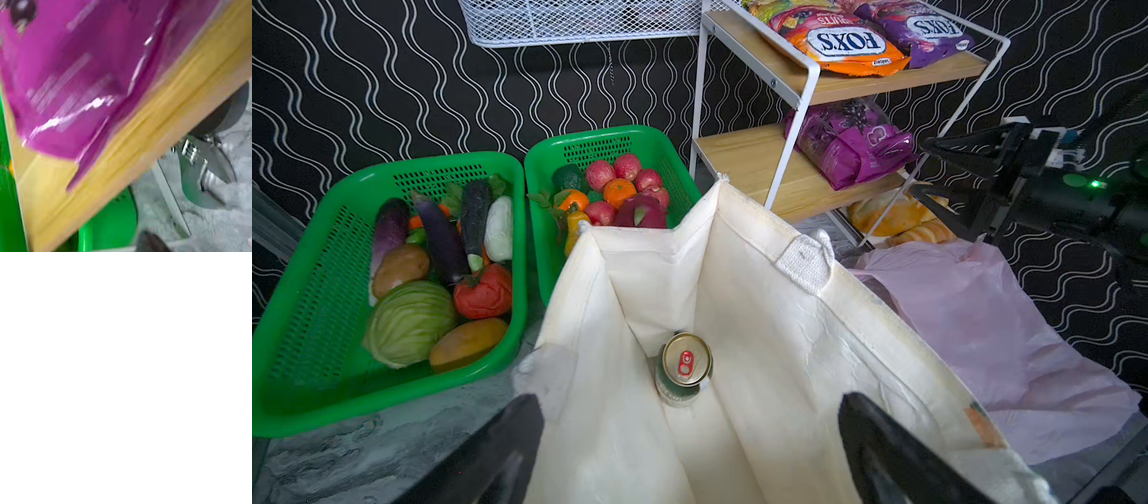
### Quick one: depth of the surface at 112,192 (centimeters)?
around 21.3 cm

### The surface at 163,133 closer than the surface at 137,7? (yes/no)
no

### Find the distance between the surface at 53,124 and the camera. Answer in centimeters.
around 14.1 cm

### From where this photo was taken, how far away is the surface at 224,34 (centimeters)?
around 14.7 cm

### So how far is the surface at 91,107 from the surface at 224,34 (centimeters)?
around 5.8 cm

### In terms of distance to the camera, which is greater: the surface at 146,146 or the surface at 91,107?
the surface at 146,146

